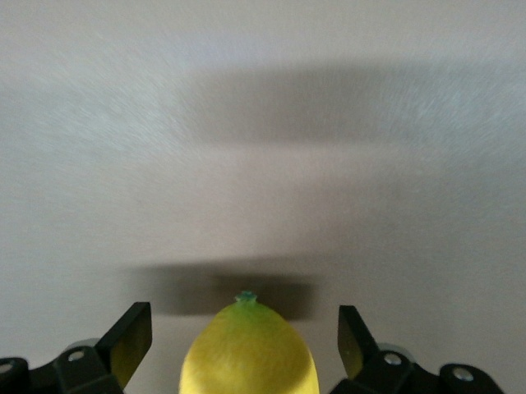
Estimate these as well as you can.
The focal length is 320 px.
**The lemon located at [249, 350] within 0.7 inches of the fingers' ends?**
no

